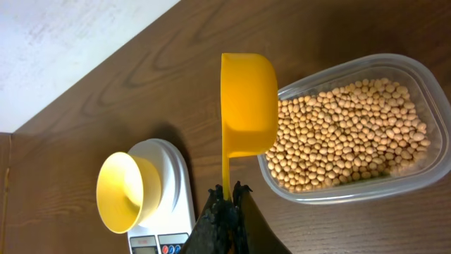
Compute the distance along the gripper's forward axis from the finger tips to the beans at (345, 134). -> Along where the gripper points, the separation between its tips and the beans at (345, 134) is 128 millimetres.
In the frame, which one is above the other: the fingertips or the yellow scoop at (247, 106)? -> The yellow scoop at (247, 106) appears above the fingertips in the frame.
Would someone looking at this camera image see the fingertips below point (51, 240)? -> No.
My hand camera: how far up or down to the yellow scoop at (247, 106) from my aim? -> Seen from the wrist camera, the yellow scoop at (247, 106) sits off the gripper axis vertically, at 37 millimetres up.
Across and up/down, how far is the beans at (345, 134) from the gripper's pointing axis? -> Aligning the claw with the beans at (345, 134) in the gripper's frame takes 119 millimetres right and 29 millimetres down.
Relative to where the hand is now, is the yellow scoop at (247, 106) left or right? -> To bring the tool in line with the yellow scoop at (247, 106), nudge it right.
